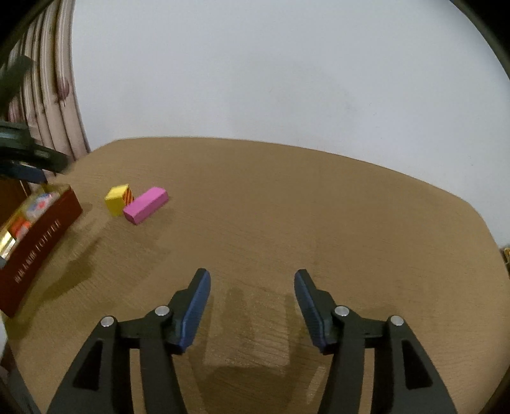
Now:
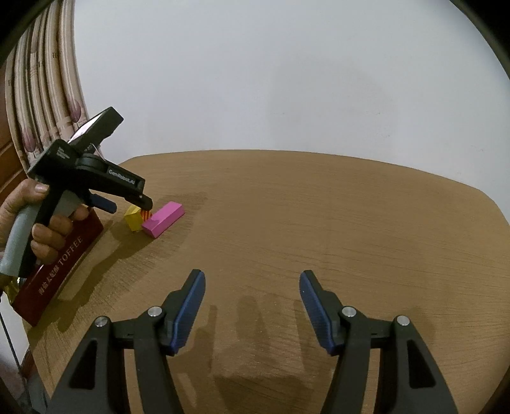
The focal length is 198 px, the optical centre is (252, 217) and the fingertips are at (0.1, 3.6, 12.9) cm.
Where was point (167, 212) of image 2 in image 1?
[150, 198]
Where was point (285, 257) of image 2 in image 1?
[272, 251]
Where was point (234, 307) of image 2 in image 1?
[220, 298]
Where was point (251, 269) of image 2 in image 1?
[237, 260]
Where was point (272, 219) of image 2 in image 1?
[259, 210]
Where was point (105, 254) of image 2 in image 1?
[85, 239]
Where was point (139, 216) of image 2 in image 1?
[120, 201]
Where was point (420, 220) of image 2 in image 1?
[405, 222]
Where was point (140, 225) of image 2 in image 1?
[121, 210]
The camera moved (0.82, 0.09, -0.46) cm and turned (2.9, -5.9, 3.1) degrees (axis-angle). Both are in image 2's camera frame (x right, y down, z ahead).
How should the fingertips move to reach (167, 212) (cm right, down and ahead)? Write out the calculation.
Match in image 1: (150, 198)
Lens distortion: too large to triangulate
Depth by eye ≈ 25.6 cm
Right of the camera ≈ -11.7 cm
Down from the camera ≈ -0.7 cm
From the fingertips = (right, down, depth) - fingertips = (-11.7, -0.7, 25.6) - (0.1, 3.6, 12.9) = (-11.8, -4.3, 12.7) cm
Between the fingers? no
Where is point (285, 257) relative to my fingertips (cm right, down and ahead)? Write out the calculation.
Match in image 1: (272, 251)
Lens distortion: small
With the camera's turn undone = (272, 251) rotated by (-2.9, 5.9, -3.1) degrees = (295, 260)
Parallax in x = 295 - 285 = 10 px
Pixels from centre = 295 - 252 = 43 px
Depth = (focal length × move right - pixels from centre × move ahead) / parallax = (198 × 0.82 - 43 × (-0.46)) / 10 = (162.36 - (-19.78)) / 10 = 182.14 / 10 = 18.2 cm
Right of the camera = (x - centre x) × depth / focal length = (285 - 252) × 18.2 / 198 = 3.0 cm
Down from the camera = (y - centre y) × depth / focal length = (257 - 217) × 18.2 / 198 = 3.7 cm
From the fingertips = (right, down, depth) - fingertips = (3.0, 3.7, 18.2) - (0.1, 3.6, 12.9) = (2.9, 0.1, 5.3) cm
Between the fingers? no
